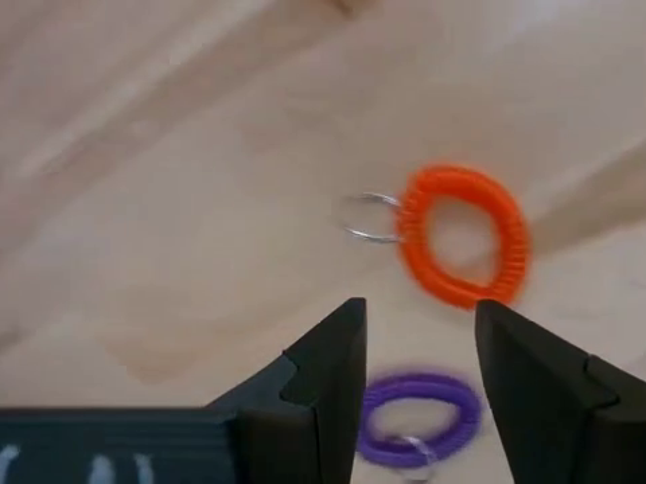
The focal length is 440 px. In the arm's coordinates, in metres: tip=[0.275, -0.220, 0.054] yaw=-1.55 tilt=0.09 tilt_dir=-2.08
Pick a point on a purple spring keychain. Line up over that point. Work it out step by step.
Purple spring keychain: at (389, 452)
Spot straight below the gripper: (405, 240)
Offset right in the image: about -0.006 m
Offset up in the image: about -0.107 m
Image right, in the arm's axes = (cos(yaw), sin(yaw)) = (cos(-1.55), sin(-1.55)) = (0.021, -1.000)
Image up, in the arm's axes = (-sin(yaw), cos(yaw)) = (1.000, 0.021)
Move = offset right * image right + offset up * image up = -0.006 * (0.021, -1.000) + (-0.107) * (1.000, 0.021) = (-0.107, 0.004) m
New position = tip + move = (0.275, -0.220) + (-0.107, 0.004) = (0.168, -0.216) m
Distance to move = sqrt((-0.107)^2 + 0.004^2) = 0.107 m
Lined up to begin with (within 0.02 m)? 0.107 >= 0.02, so no
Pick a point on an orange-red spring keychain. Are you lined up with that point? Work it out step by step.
Orange-red spring keychain: at (443, 180)
Spot straight below the gripper: (405, 240)
Offset right in the image: about 0.013 m
Offset up in the image: about 0.023 m
Image right, in the arm's axes = (cos(yaw), sin(yaw)) = (cos(-1.55), sin(-1.55)) = (0.021, -1.000)
Image up, in the arm's axes = (-sin(yaw), cos(yaw)) = (1.000, 0.021)
Move = offset right * image right + offset up * image up = 0.013 * (0.021, -1.000) + 0.023 * (1.000, 0.021) = (0.023, -0.013) m
New position = tip + move = (0.275, -0.220) + (0.023, -0.013) = (0.298, -0.233) m
Distance to move = sqrt(0.023^2 + (-0.013)^2) = 0.026 m
Lined up (within 0.02 m)? 0.026 >= 0.02, so no
